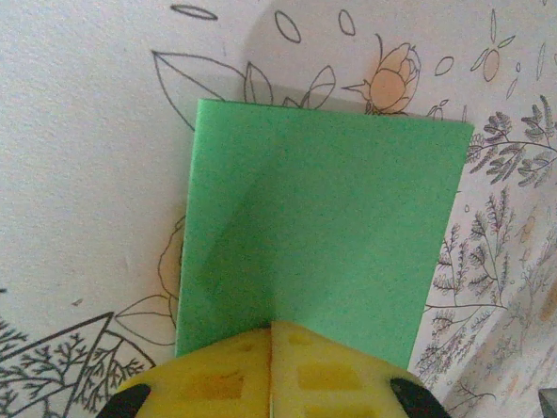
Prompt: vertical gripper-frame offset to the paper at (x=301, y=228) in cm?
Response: up: 3 cm

